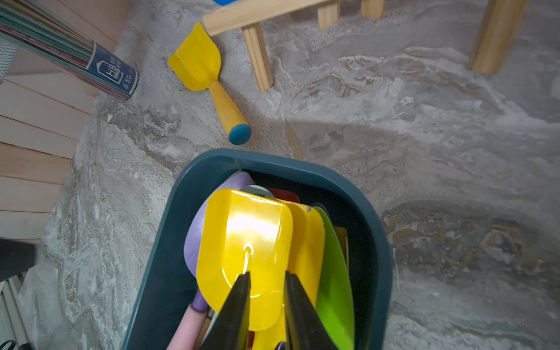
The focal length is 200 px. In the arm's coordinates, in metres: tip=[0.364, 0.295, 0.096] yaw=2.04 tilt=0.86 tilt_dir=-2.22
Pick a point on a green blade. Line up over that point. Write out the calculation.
Green blade: pixel (333, 272)
Where the gripper would land: (315, 262)
Error right in the image: about 0.025 m
Error up in the image: about 0.002 m
Image right, in the arm's axes = (cos(yaw), sin(yaw)) = (cos(2.04), sin(2.04)) = (-0.452, 0.892)
Image up, in the arm's axes = (-sin(yaw), cos(yaw)) = (-0.892, -0.452)
Move = error right * image right + error up * image up = 0.025 * (-0.452, 0.892) + 0.002 * (-0.892, -0.452) = (-0.013, 0.021) m
New position = tip + move = (0.364, 0.295) + (-0.013, 0.021) = (0.351, 0.316) m
Length of the move = sqrt((-0.013)^2 + 0.021^2) = 0.025 m
Lined up before the move (within 0.02 m)? 0.025 >= 0.02, so no
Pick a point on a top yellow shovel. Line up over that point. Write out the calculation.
Top yellow shovel: pixel (242, 242)
Where the gripper would land: (315, 262)
Error right in the image: about -0.033 m
Error up in the image: about 0.018 m
Image right, in the arm's axes = (cos(yaw), sin(yaw)) = (cos(2.04), sin(2.04)) = (-0.452, 0.892)
Image up, in the arm's axes = (-sin(yaw), cos(yaw)) = (-0.892, -0.452)
Move = error right * image right + error up * image up = -0.033 * (-0.452, 0.892) + 0.018 * (-0.892, -0.452) = (-0.001, -0.038) m
New position = tip + move = (0.364, 0.295) + (-0.001, -0.038) = (0.363, 0.257) m
Length of the move = sqrt((-0.001)^2 + (-0.038)^2) = 0.038 m
Lined up before the move (within 0.02 m)? 0.038 >= 0.02, so no
